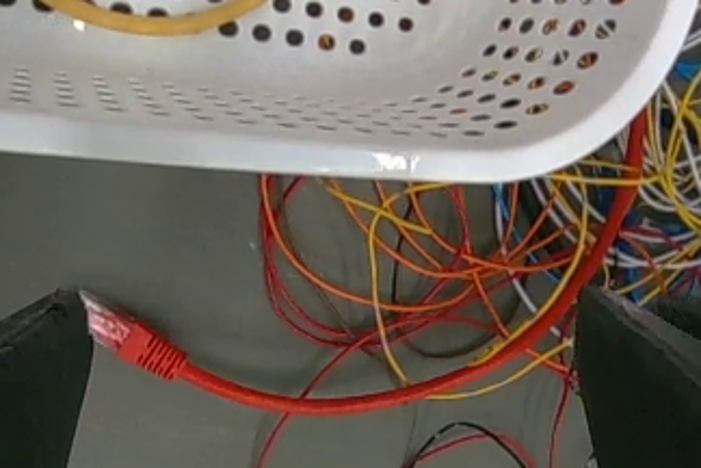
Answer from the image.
> Does the TCP fall short of the white basket at (496, 5) after 9 cm along its heading? True or false?
True
